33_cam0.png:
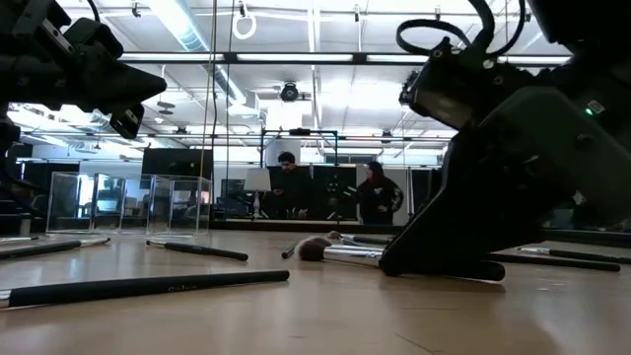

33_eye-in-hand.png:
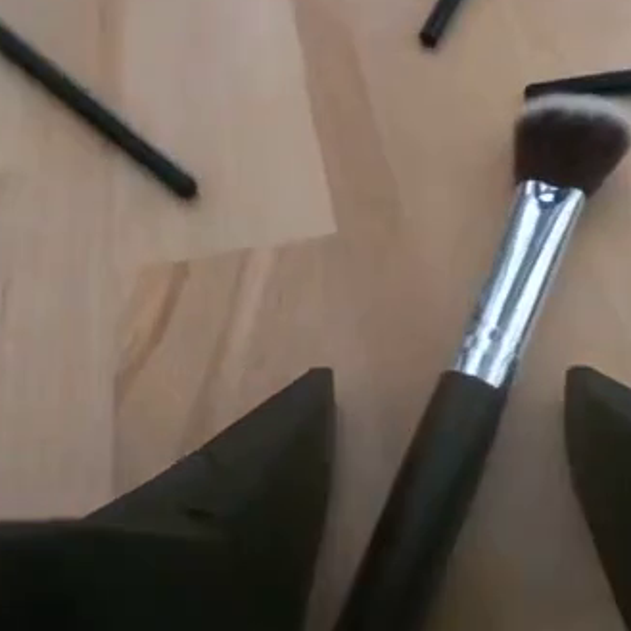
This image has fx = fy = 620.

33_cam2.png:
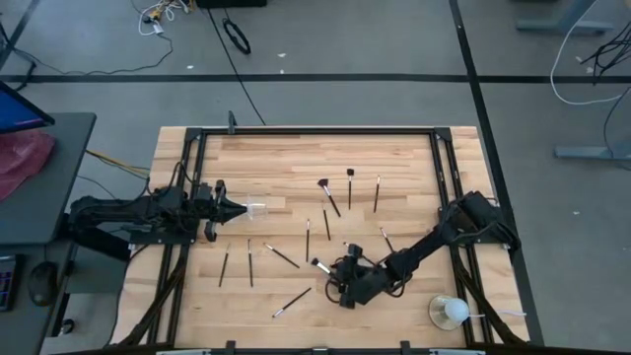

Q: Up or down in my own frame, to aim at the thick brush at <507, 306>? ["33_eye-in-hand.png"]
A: up
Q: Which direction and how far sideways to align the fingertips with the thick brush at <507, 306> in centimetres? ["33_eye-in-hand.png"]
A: right: 0.8 cm
